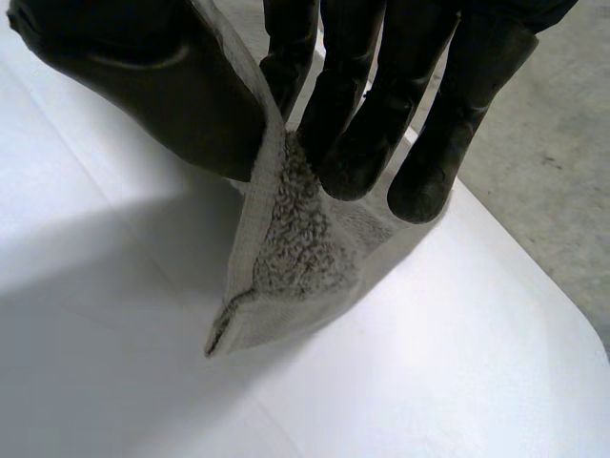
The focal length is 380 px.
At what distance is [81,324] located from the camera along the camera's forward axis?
0.12m

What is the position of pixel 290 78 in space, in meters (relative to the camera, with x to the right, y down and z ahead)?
(-0.004, -0.057, 0.144)

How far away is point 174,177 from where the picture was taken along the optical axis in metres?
0.18

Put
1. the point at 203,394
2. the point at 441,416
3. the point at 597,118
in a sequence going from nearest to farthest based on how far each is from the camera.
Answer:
the point at 203,394, the point at 441,416, the point at 597,118

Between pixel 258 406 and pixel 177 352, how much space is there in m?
0.04

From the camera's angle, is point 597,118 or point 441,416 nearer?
point 441,416

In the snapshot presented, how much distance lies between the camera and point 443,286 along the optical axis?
288mm

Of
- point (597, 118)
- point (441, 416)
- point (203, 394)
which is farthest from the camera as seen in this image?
point (597, 118)

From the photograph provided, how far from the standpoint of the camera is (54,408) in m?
0.10

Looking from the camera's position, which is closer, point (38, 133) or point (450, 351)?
point (38, 133)

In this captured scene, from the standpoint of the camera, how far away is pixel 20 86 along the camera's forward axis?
0.16 metres

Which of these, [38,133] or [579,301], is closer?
[38,133]

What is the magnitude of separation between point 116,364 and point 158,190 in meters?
0.08

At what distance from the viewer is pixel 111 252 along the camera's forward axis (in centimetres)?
13.6

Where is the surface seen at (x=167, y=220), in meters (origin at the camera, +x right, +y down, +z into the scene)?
(-0.057, -0.002, 0.160)

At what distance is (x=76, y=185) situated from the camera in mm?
144

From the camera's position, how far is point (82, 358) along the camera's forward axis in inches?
4.30

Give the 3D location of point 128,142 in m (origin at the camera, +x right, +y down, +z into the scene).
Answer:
(-0.082, -0.039, 0.176)

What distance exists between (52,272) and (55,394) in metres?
0.04

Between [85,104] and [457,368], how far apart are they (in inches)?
9.77

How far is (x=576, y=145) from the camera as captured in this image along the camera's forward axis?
20.00 inches

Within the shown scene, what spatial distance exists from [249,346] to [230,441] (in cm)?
3.5
